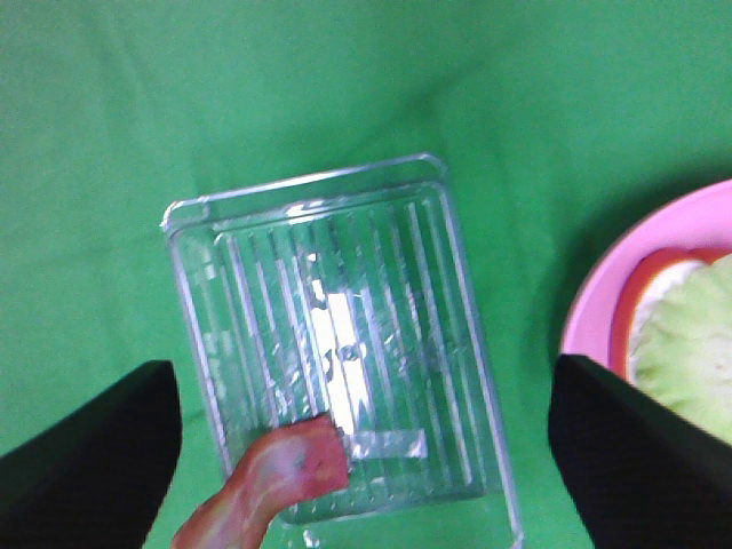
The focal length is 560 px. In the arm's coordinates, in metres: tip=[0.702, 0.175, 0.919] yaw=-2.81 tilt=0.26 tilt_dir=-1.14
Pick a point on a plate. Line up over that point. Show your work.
Plate: pixel (698, 220)
Going straight down, the gripper lands at: (365, 273)
Gap right in the image ≈ 0.165 m
Gap up in the image ≈ 0.032 m
Image right, in the arm's axes = (cos(yaw), sin(yaw)) = (cos(-2.81), sin(-2.81)) = (-0.946, -0.326)
Image up, in the arm's axes = (-sin(yaw), cos(yaw)) = (0.326, -0.946)
Move = gap right * image right + gap up * image up = 0.165 * (-0.946, -0.326) + 0.032 * (0.326, -0.946) = (-0.146, -0.084) m
Goal = tip + move = (0.702, 0.175) + (-0.146, -0.084) = (0.556, 0.091) m
Length of the move = sqrt((-0.146)^2 + (-0.084)^2) = 0.168 m
Lined up already (within 0.02 m)? 0.168 >= 0.02, so no
